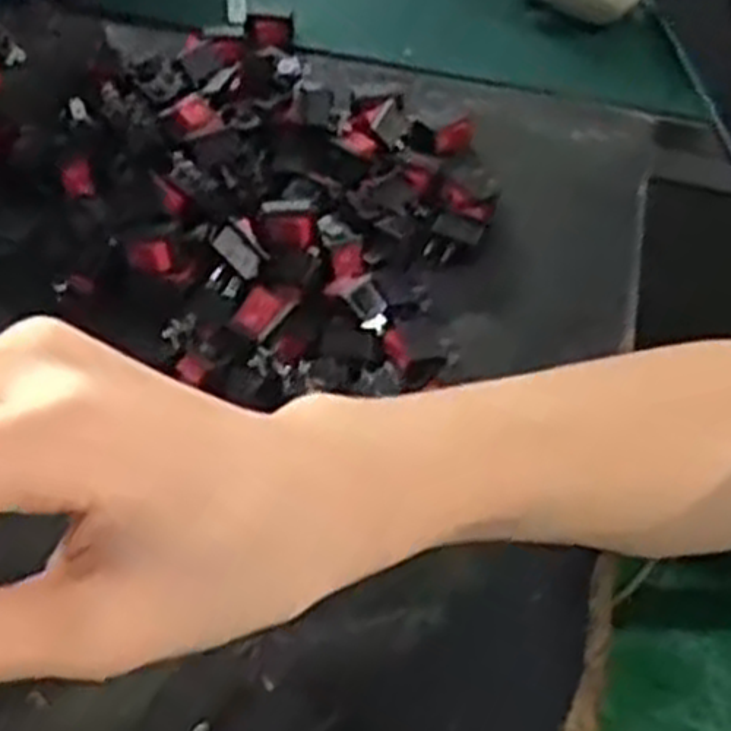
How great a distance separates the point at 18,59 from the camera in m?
0.48

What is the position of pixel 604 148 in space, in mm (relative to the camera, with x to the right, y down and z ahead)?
(98, -88, 478)

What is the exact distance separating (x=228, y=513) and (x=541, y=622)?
0.541 ft

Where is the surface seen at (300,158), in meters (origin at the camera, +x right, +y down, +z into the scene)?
(-0.025, -0.077, 0.430)

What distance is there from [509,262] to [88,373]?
0.841 ft

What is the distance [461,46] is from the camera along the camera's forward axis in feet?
1.71

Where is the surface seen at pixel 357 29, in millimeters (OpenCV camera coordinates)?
(-4, -148, 518)

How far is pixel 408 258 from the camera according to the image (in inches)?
16.42

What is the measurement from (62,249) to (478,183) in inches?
6.26

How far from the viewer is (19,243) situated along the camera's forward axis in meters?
0.42

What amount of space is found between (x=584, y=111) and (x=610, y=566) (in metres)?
0.22

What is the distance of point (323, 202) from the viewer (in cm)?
41.9

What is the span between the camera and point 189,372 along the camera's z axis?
372 mm

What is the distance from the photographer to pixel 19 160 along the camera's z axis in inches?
17.15

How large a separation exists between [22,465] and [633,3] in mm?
422

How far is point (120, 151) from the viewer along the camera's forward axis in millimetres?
425

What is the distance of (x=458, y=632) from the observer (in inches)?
13.37

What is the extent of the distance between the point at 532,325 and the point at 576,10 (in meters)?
0.19
